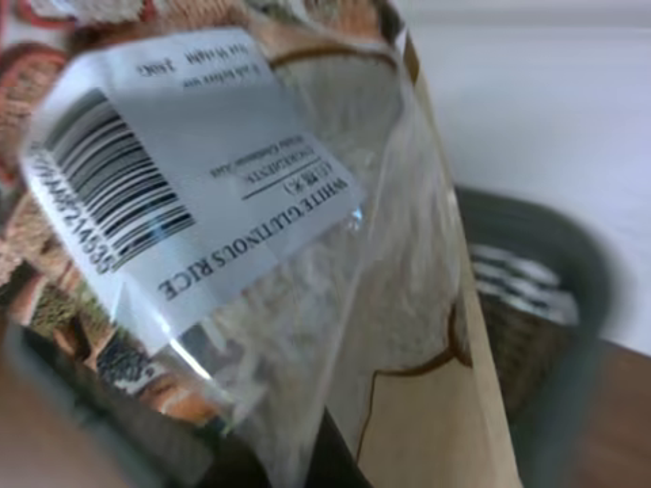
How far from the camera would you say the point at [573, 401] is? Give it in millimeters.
~246mm
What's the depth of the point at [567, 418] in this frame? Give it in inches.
~9.4in
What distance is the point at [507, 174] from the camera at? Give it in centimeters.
~43.8cm
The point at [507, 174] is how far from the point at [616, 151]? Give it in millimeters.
~91mm
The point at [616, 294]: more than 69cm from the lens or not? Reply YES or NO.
NO
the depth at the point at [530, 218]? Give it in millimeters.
~332mm
